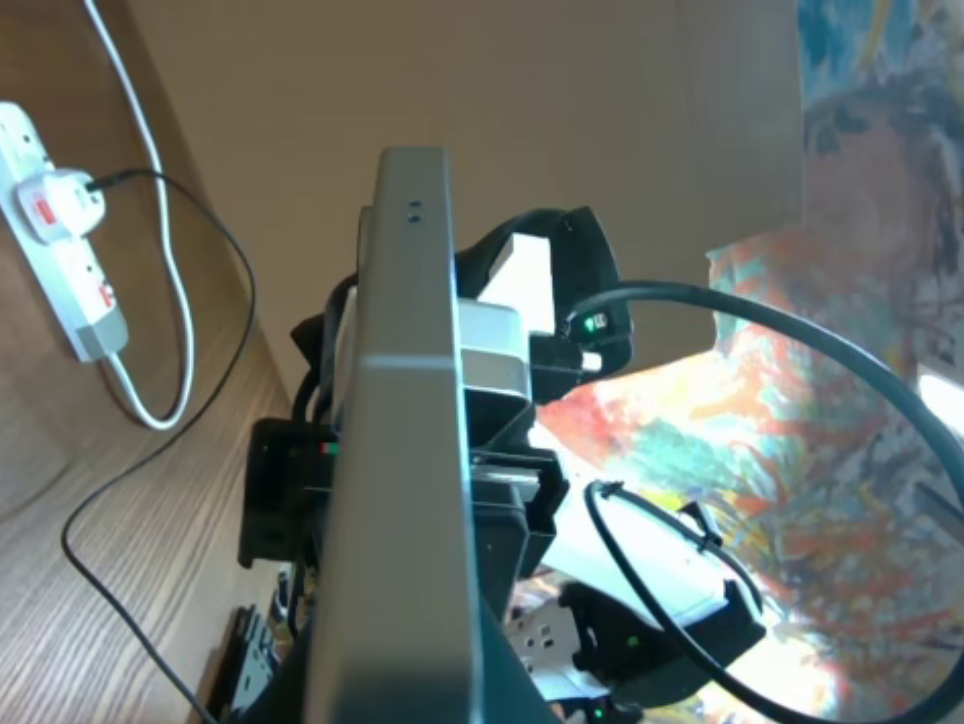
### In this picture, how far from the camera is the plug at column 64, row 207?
18.8 in

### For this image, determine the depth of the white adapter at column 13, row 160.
18.9 in

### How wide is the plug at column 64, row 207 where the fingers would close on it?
2.0 in

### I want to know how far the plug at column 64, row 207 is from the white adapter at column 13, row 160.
2.1 in

